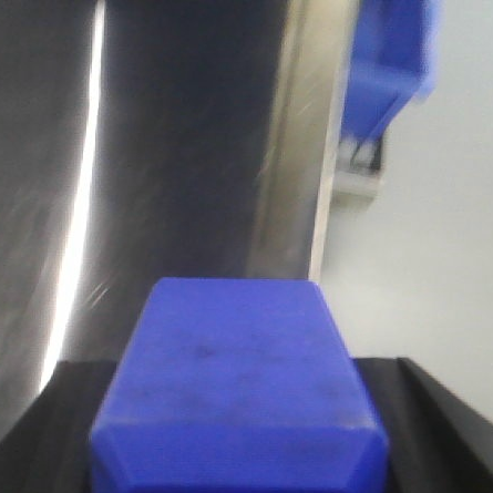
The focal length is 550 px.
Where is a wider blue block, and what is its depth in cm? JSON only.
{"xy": [237, 421], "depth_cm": 7.5}
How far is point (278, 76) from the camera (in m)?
0.310
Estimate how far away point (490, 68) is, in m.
1.326
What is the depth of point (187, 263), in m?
0.268
